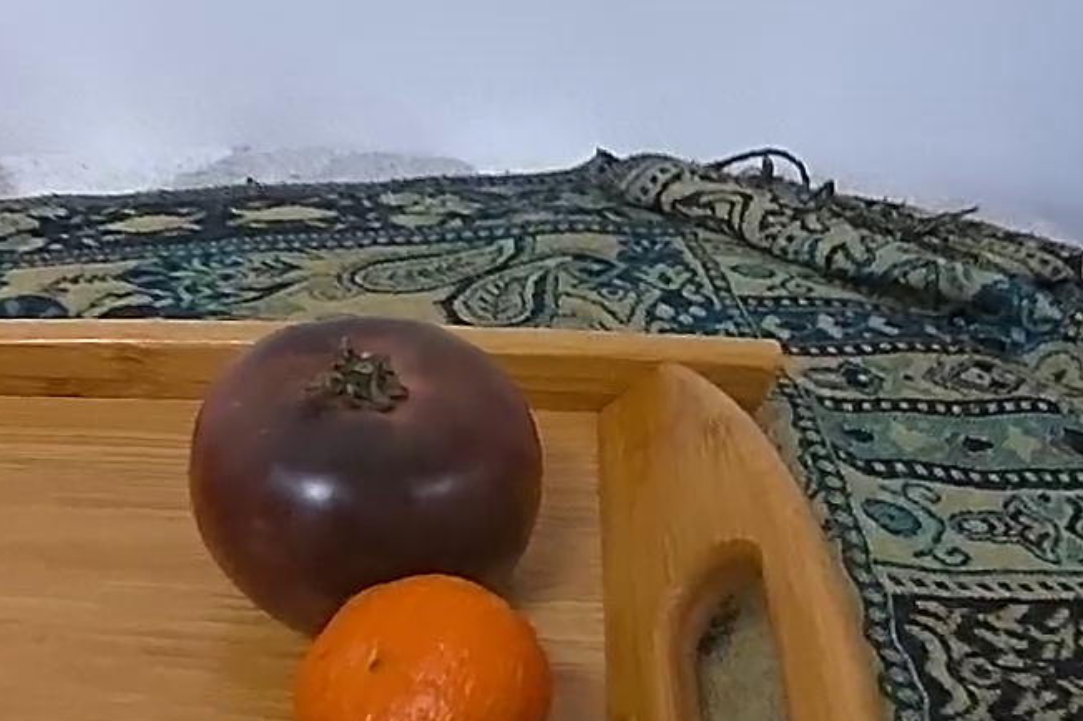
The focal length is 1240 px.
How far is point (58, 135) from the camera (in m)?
0.533
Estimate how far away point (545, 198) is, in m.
0.445
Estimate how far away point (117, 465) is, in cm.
27.8
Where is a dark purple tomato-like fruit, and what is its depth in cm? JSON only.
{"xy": [349, 451], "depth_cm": 21.0}
